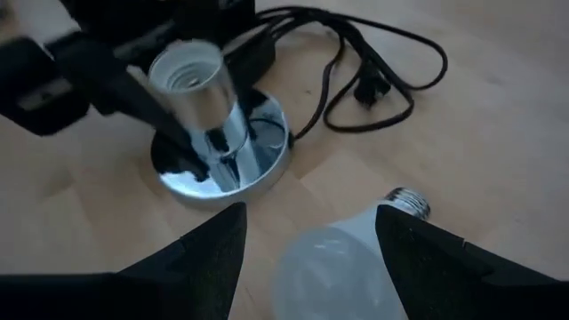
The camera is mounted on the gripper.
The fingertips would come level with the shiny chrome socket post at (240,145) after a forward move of 8.7 cm.
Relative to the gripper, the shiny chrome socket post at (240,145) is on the left.
